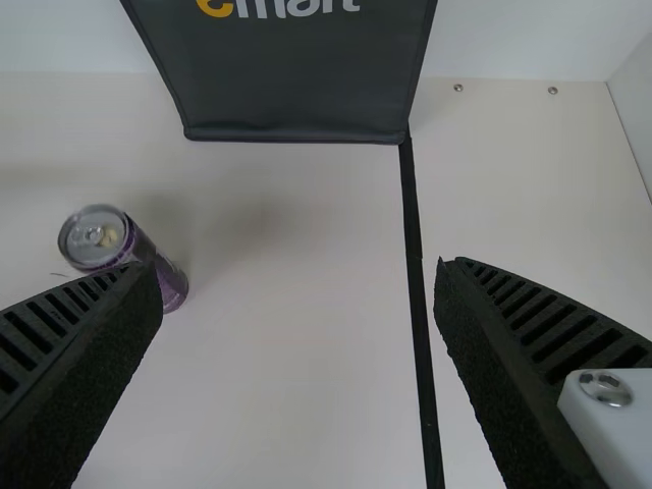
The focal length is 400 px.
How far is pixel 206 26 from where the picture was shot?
386mm

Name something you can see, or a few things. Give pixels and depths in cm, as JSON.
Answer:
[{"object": "can", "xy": [168, 277], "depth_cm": 39.2}]

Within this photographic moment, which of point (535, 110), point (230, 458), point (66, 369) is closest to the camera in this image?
point (66, 369)

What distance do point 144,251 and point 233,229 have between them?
15.7 cm

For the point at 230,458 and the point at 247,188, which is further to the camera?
the point at 247,188

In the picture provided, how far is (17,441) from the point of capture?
2.44 inches

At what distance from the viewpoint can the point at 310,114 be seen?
505 mm

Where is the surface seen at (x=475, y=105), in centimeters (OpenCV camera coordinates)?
(21.3, -19.9, 57.1)

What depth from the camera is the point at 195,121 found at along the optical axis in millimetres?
520

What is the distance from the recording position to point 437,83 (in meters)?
0.59

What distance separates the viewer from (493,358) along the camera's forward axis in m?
0.08

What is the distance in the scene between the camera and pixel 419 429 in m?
0.39

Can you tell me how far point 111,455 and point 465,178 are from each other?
0.50 meters

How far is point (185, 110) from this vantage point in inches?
19.75

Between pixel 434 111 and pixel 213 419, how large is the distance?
0.48 metres

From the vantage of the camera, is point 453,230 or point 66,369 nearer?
point 66,369

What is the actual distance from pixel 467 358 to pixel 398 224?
40.3 cm

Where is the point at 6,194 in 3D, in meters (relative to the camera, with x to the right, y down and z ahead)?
(-0.406, -0.063, 0.502)
